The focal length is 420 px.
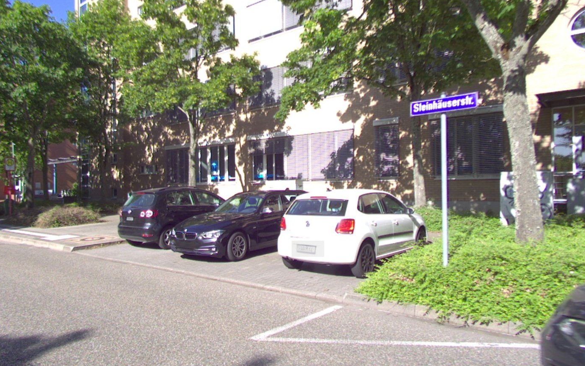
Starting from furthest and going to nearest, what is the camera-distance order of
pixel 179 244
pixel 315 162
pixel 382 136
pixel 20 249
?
1. pixel 315 162
2. pixel 382 136
3. pixel 20 249
4. pixel 179 244

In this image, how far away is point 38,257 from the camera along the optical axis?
10.0m

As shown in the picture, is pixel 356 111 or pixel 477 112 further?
pixel 356 111

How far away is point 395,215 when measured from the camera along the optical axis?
8.10 m

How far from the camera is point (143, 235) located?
10.1 m

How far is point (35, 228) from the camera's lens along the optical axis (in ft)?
53.7

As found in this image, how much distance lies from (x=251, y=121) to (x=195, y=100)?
308 inches

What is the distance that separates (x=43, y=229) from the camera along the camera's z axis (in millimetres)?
16066

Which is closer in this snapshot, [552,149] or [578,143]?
[552,149]

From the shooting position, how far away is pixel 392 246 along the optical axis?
25.8 ft

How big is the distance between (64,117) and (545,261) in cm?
2696

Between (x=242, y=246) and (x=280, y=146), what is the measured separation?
1337 centimetres

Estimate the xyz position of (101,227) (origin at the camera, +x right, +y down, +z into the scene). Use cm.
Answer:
(-766, 174, 1623)

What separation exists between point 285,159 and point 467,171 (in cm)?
861

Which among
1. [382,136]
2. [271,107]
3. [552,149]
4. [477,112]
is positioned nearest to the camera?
[552,149]

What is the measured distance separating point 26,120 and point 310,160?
1505cm

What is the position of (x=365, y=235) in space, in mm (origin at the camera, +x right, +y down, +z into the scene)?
(1174, 833, 7021)

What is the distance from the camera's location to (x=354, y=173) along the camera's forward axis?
19.7 meters

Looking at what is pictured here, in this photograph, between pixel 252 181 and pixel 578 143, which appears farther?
pixel 252 181

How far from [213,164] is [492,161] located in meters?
15.2

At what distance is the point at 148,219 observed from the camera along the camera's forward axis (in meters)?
10.4

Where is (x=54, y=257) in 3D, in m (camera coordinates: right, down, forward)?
(-5.89, 1.81, 9.90)

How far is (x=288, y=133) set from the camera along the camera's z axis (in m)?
21.7
